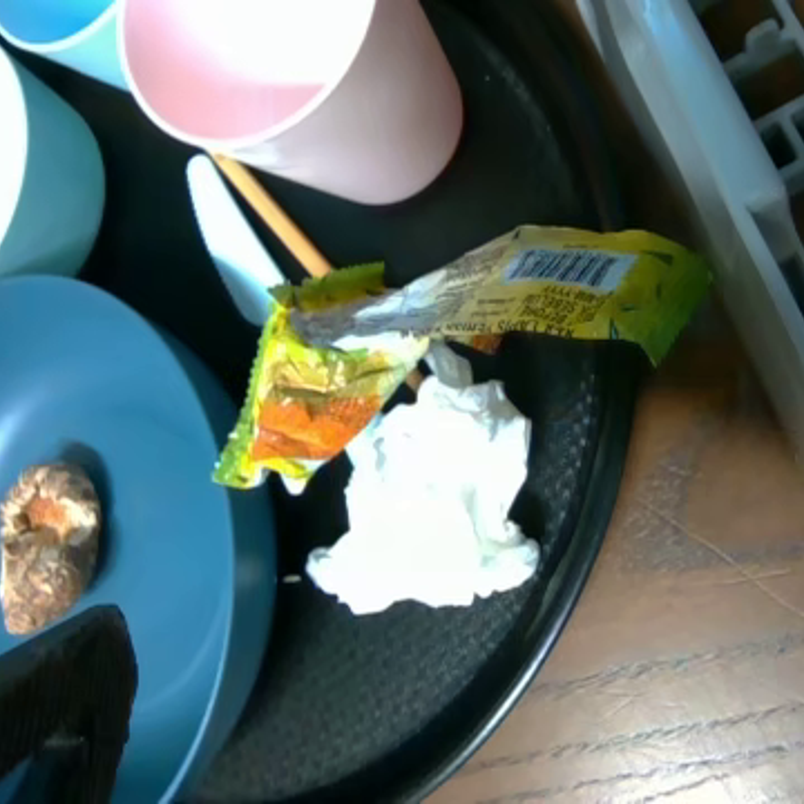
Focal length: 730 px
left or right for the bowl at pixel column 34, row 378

Left

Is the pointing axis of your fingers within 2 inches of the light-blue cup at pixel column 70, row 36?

No

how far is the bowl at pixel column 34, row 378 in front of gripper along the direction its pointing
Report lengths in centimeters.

19.2 centimeters

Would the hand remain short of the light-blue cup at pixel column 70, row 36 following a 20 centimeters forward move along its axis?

No

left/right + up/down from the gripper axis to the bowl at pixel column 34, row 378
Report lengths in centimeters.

Left: 18.9 centimeters, then down: 4.1 centimeters

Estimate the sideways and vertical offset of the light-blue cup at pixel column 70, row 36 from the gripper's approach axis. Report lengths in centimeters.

Left: 12.4 centimeters, then up: 8.0 centimeters

